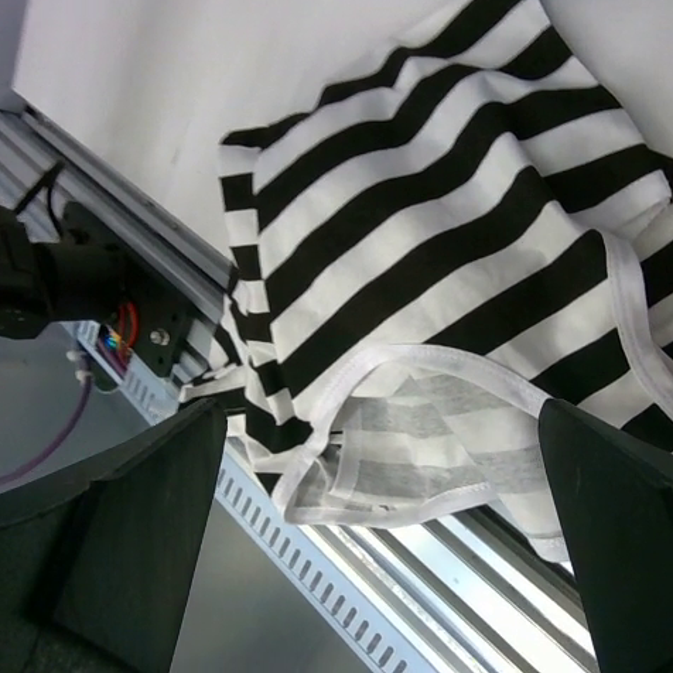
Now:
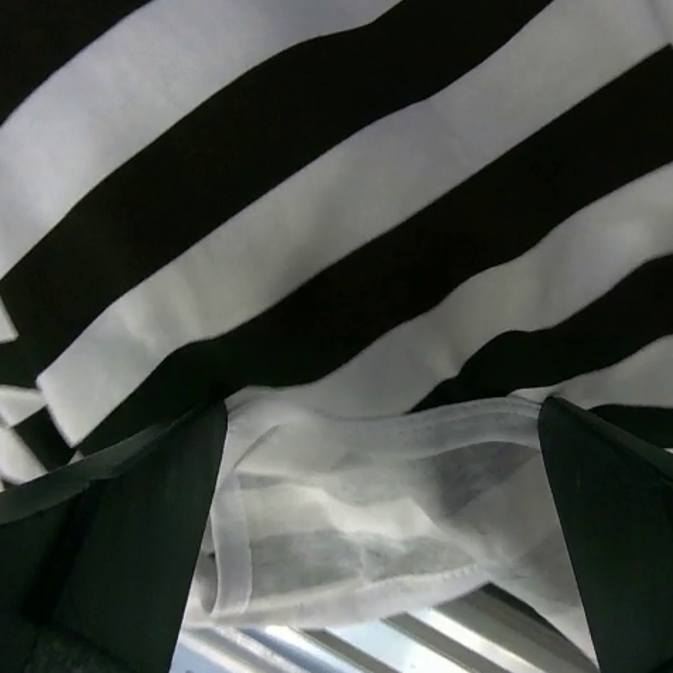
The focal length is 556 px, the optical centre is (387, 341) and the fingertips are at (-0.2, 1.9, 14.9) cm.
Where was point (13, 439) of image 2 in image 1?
[256, 377]
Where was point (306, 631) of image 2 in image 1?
[377, 530]
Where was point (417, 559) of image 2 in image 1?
[455, 480]
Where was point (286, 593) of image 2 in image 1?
[376, 495]
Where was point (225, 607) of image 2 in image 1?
[338, 488]
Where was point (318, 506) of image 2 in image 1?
[405, 448]
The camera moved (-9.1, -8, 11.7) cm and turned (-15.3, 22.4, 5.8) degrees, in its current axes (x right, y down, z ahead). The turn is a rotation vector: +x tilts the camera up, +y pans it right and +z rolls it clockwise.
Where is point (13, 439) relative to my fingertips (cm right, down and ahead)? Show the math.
Same point in image 1: (256, 377)
Lens distortion: small
With the camera's turn undone = (256, 377) rotated by (15.3, -22.4, -5.8) degrees = (-21, 246)
Shift in y = 246 - 439 = -193 px
Pixels from centre = 246 - 341 = -95 px
Depth = (focal length * move down - pixels from centre * move ahead) / shift = (556 * (-8) - (-95) * 11.7) / (-193) = (-4448 - (-1111.5)) / (-193) = -3336.5 / (-193) = 17.3 cm
Right of the camera ≈ -11.8 cm
Down from the camera ≈ 3.1 cm
From the fingertips = (right, down, depth) - fingertips = (-11.8, 3.1, 17.3) - (-0.2, 1.9, 14.9) = (-11.6, 1.2, 2.4) cm
Is that point where the fingertips would close? no
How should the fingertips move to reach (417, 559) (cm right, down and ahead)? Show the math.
Same point in image 1: (455, 480)
Lens distortion: small
With the camera's turn undone = (455, 480) rotated by (15.3, -22.4, -5.8) degrees = (240, 332)
Shift in y = 332 - 559 = -227 px
Pixels from centre = 332 - 341 = -9 px
Depth = (focal length * move down - pixels from centre * move ahead) / shift = (556 * (-8) - (-9) * 11.7) / (-227) = (-4448 - (-105.3)) / (-227) = -4342.7 / (-227) = 19.1 cm
Right of the camera = (x - centre x) * depth / focal length = (417 - 387) * 19.1 / 556 = 1.0 cm
Down from the camera = (y - centre y) * depth / focal length = (559 - 341) * 19.1 / 556 = 7.5 cm
From the fingertips = (right, down, depth) - fingertips = (1.0, 7.5, 19.1) - (-0.2, 1.9, 14.9) = (1.2, 5.6, 4.2) cm
Is that point where the fingertips would close? no
